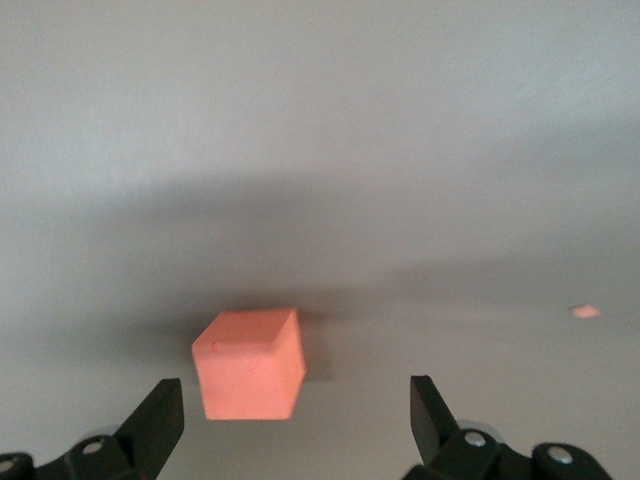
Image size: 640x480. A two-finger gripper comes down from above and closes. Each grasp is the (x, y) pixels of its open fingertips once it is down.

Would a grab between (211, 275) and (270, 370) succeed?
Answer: No

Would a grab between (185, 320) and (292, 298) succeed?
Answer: No

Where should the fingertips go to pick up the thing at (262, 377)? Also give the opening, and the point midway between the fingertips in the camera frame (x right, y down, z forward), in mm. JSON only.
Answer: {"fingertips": [[191, 337], [305, 395]], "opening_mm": 90, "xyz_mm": [-52, 87, 270]}

